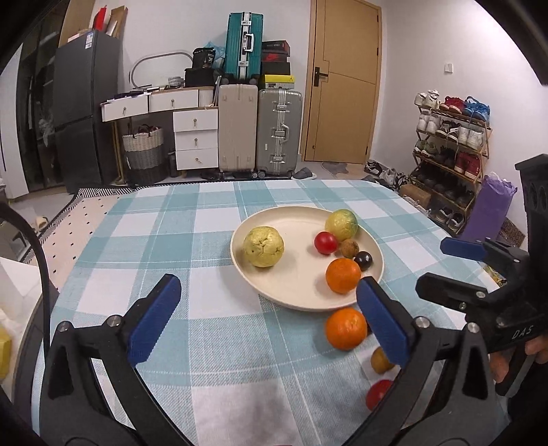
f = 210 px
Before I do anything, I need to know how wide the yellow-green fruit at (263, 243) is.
About 2.2in, judging by the image.
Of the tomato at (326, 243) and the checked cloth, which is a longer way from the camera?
The farther one is the tomato.
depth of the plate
Roughly 10.9in from the viewpoint.
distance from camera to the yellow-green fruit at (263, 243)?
The depth is 10.7in.
